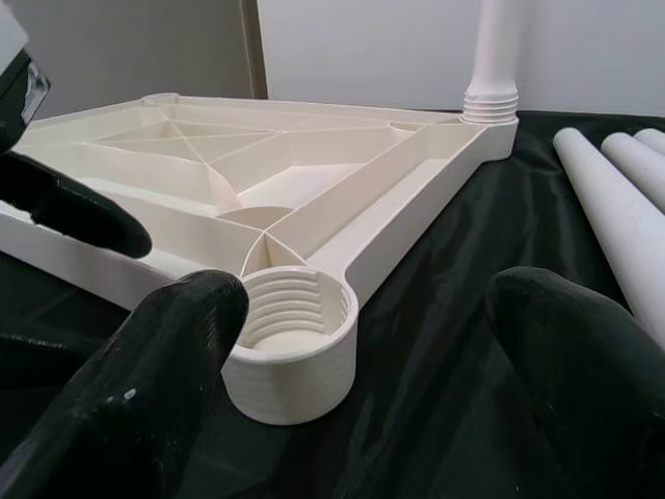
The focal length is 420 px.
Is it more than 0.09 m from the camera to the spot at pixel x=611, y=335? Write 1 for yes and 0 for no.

0

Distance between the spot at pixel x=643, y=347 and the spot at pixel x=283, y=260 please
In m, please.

It's about 0.144 m.

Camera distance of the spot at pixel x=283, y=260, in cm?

Approximately 18.9 cm.

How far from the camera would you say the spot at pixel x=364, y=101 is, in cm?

Its depth is about 62.1 cm.

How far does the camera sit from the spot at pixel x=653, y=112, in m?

About 0.495 m from the camera.

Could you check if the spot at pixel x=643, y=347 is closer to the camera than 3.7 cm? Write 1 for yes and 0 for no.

0

